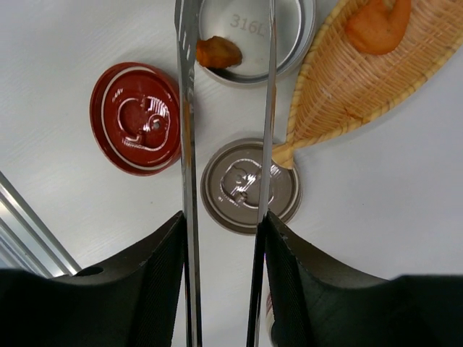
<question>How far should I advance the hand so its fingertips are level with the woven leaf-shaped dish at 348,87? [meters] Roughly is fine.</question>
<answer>0.17 m</answer>
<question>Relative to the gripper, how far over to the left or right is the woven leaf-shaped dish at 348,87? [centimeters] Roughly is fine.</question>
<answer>12 cm right</answer>
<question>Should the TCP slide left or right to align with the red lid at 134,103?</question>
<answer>Left</answer>
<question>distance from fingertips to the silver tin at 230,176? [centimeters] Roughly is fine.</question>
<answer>18 cm</answer>
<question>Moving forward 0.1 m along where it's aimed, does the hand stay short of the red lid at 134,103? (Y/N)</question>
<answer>Y</answer>
